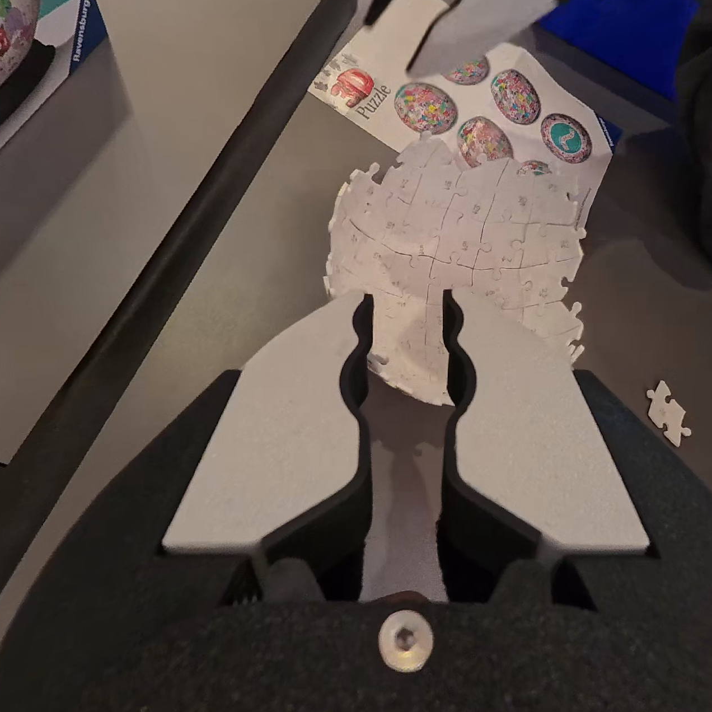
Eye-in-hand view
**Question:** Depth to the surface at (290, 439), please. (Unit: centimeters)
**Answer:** Approx. 8 centimeters

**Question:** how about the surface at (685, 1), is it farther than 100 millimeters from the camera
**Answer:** Yes

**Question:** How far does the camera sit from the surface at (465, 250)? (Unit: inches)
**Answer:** Approx. 9 inches

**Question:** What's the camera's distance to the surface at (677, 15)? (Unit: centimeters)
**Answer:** Approx. 29 centimeters

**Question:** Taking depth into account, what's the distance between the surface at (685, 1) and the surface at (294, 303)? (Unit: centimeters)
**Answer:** Approx. 36 centimeters

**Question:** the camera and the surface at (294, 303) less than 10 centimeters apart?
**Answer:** No

